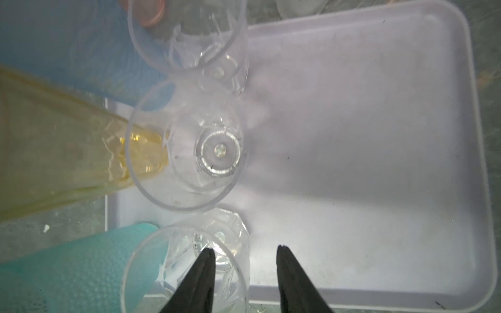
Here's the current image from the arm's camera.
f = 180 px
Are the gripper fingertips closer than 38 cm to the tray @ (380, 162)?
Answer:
yep
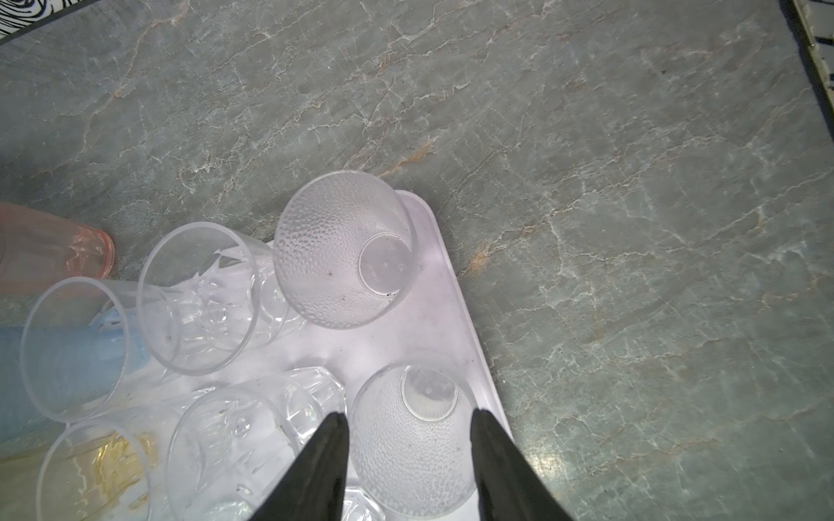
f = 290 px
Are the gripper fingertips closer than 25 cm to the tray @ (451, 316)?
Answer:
yep
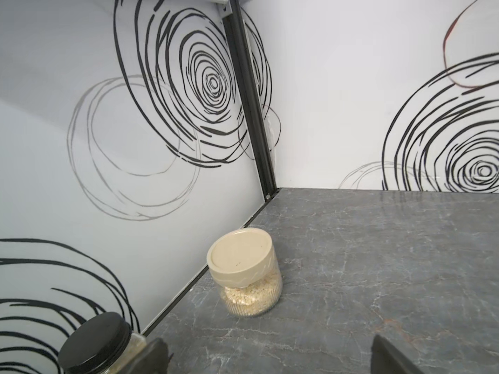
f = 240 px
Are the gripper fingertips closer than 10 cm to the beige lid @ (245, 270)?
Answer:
nope
